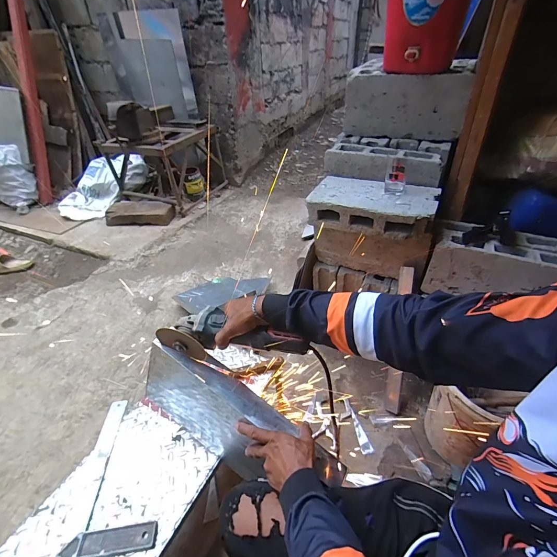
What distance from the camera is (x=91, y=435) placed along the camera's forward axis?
114.6 centimetres

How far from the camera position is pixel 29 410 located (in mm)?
1227

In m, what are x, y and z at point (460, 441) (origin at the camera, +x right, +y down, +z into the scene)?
(0.525, 0.467, 0.871)

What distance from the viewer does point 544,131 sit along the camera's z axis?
86.1cm

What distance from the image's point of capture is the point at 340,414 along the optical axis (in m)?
1.113

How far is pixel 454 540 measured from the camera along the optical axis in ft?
0.963

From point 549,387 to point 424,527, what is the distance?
32.6cm

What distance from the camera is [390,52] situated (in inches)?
39.13

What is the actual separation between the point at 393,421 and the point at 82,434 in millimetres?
1112

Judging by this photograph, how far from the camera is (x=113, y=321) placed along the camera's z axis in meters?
1.589

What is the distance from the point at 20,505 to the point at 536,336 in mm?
1380

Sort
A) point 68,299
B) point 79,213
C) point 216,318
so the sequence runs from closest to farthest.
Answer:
point 216,318 → point 68,299 → point 79,213

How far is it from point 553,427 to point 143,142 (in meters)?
2.479

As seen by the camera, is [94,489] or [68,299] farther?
[68,299]

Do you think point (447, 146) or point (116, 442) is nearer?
point (116, 442)

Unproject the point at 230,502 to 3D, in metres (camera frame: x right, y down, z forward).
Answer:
(-0.077, 0.367, 0.515)

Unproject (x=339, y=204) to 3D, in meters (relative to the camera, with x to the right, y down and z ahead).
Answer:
(0.195, -0.235, 0.976)

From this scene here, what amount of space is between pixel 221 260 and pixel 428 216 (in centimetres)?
134.6

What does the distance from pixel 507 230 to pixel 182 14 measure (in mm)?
2502

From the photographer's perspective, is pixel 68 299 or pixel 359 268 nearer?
pixel 359 268

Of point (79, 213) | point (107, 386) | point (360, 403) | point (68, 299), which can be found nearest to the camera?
point (360, 403)

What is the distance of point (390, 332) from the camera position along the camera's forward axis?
0.415 m

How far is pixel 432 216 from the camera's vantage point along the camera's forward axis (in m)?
0.878
